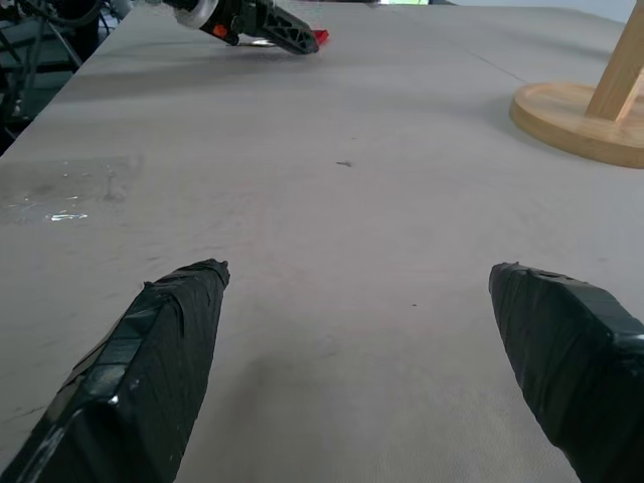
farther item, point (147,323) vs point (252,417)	point (252,417)
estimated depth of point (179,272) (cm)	8.9
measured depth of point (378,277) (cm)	16.5
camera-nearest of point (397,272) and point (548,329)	point (548,329)
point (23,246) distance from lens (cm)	17.5
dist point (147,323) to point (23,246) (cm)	15.1
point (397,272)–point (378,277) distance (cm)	0.9
